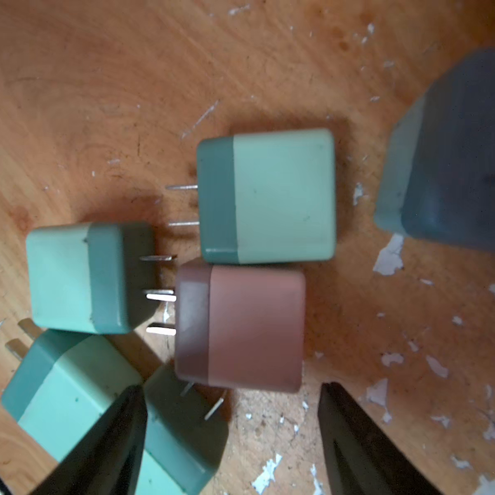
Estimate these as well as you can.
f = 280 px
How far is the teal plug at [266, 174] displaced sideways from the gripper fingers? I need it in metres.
Right 0.010 metres.
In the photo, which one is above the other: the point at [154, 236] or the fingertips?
The point at [154, 236].
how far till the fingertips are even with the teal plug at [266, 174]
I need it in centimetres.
~2.6 centimetres.
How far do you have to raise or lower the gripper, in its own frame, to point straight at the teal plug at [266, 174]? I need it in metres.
Up 0.066 metres.
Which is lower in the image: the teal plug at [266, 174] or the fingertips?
The fingertips.
